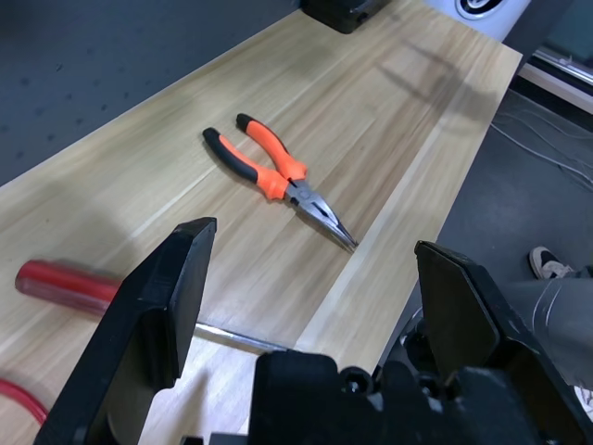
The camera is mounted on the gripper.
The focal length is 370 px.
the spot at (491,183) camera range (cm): 126
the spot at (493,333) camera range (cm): 8
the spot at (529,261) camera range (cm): 109
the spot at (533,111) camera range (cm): 152
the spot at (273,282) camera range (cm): 26
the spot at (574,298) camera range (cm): 36
